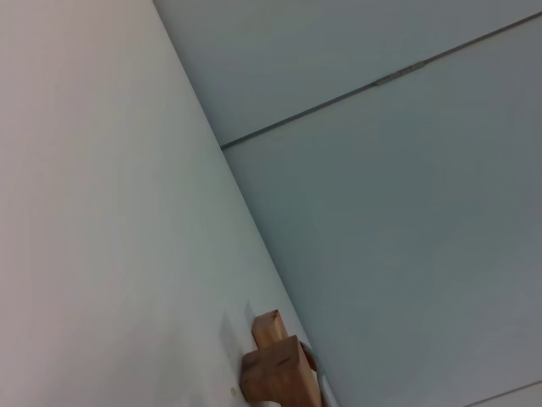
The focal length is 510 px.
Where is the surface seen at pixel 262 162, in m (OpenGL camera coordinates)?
(-0.003, 0.042, -0.502)

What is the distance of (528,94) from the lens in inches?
19.14

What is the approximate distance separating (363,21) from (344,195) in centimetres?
16.3

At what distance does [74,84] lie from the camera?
185 millimetres

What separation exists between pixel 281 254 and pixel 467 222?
19.2cm

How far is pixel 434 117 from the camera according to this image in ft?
1.610

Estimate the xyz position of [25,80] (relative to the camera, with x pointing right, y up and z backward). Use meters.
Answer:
(-0.069, 0.036, -0.150)

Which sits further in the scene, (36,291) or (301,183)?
(301,183)

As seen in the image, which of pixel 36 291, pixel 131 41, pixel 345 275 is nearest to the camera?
pixel 36 291

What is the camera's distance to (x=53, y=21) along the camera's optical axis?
19.1 cm

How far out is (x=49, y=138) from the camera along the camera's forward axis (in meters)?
0.150

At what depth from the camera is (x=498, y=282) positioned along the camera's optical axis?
1.829 feet

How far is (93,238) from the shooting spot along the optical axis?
152 millimetres

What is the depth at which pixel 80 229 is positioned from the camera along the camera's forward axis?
14.6 centimetres

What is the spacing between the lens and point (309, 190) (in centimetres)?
51.5

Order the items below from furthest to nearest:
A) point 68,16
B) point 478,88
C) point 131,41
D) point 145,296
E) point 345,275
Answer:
point 345,275 → point 478,88 → point 131,41 → point 68,16 → point 145,296

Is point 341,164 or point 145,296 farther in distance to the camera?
point 341,164

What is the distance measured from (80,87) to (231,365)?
13.4 cm

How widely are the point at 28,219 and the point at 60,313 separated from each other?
0.077 feet

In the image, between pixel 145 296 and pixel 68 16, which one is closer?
pixel 145 296

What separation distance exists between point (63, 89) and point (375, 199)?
391 millimetres

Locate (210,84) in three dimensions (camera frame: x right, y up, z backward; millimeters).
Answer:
(-50, 111, -472)

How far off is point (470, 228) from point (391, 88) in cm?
17.1
